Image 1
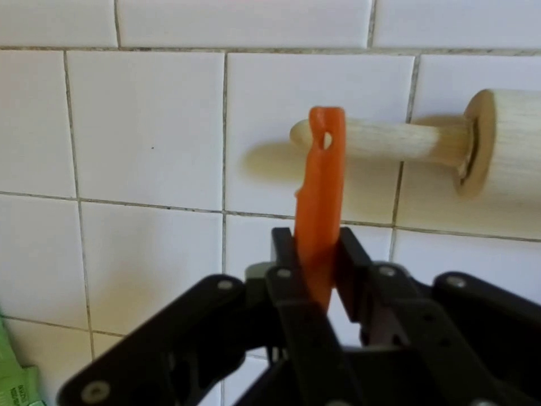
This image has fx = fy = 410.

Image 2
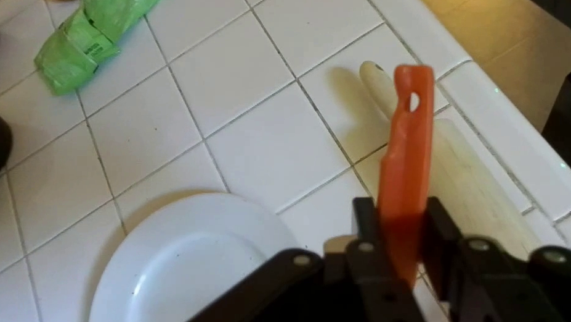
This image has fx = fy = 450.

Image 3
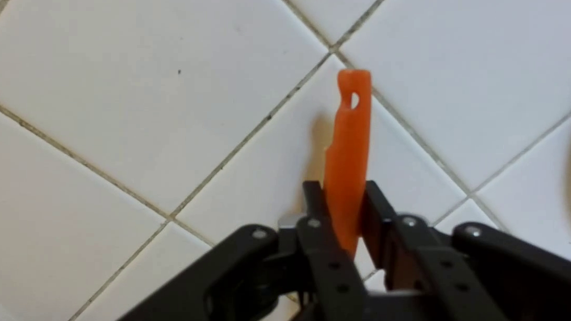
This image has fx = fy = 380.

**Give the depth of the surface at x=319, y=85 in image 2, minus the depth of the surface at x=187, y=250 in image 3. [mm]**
244 millimetres.

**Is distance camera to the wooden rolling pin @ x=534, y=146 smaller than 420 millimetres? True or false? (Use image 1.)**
True.

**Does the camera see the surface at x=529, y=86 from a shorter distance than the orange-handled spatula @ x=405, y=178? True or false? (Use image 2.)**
False.

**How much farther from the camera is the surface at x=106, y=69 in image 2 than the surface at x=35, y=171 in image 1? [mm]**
252 millimetres.

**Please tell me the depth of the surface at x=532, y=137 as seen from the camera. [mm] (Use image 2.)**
358 millimetres.

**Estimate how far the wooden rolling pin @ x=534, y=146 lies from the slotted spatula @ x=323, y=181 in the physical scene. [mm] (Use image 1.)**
104 millimetres.

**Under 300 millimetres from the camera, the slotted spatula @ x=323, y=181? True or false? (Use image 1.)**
True.

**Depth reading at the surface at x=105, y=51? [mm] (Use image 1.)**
267 millimetres.

